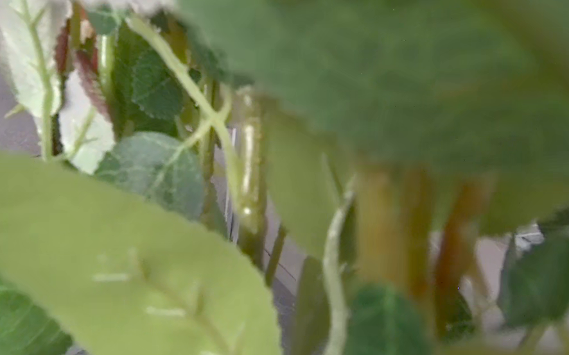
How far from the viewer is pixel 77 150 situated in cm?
10.5

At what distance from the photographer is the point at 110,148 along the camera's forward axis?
0.345ft

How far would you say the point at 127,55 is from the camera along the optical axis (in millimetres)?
106

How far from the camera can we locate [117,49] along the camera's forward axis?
105 millimetres

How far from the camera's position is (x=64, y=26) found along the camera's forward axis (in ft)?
0.340

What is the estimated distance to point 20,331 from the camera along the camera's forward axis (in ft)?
0.364

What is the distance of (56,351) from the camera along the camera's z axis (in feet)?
0.383

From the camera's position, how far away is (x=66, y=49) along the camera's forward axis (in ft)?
0.339

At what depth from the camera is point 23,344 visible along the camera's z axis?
0.365 feet
